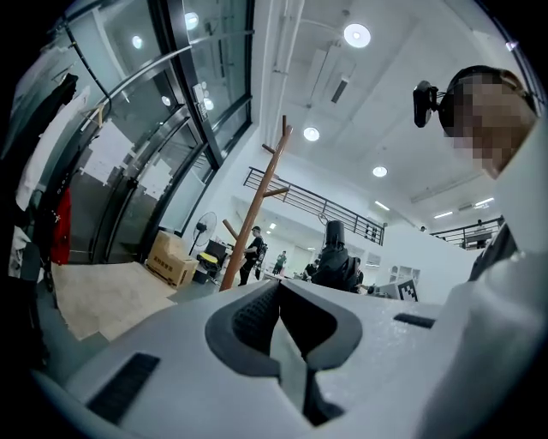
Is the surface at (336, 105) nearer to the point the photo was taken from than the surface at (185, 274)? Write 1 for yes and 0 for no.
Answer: 0
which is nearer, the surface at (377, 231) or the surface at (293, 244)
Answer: surface at (377, 231)
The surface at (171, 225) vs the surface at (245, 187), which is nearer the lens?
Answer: surface at (171, 225)
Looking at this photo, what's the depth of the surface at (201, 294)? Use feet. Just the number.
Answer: 5.8
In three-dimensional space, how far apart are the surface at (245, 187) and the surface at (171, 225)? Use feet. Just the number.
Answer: 8.3
